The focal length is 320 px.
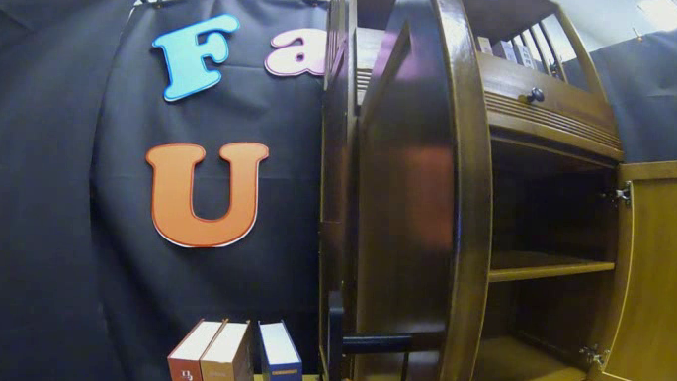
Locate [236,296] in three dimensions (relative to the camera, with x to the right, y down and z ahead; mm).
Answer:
(-266, 302, 741)

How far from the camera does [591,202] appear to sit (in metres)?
0.539

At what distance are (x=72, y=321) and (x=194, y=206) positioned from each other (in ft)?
1.491

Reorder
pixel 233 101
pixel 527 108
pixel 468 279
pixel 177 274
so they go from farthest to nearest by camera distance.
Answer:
pixel 233 101 > pixel 177 274 > pixel 527 108 > pixel 468 279

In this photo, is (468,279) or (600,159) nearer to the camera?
(468,279)

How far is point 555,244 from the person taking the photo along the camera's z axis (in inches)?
25.52

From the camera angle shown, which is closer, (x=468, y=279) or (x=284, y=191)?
(x=468, y=279)

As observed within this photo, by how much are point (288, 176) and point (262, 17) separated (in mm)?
635

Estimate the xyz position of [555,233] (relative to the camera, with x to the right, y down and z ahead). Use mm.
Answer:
(548, 94, 655)

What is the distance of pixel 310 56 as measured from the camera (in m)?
0.868

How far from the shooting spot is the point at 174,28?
0.798 m

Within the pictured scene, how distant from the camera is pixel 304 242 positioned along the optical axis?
80.5cm

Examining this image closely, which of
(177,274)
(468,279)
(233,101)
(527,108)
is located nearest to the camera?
(468,279)

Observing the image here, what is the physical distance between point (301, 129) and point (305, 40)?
1.112 feet

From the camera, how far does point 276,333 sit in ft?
1.297

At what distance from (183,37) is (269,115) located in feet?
1.447

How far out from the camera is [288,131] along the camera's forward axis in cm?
84.1

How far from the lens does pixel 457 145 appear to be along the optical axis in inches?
4.14

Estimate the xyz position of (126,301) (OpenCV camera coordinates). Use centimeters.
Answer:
(-56.9, 30.4, 65.5)

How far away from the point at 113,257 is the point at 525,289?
1.141 metres

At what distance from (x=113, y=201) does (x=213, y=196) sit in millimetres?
283

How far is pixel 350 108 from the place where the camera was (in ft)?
1.234

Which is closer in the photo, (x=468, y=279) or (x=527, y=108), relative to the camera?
(x=468, y=279)
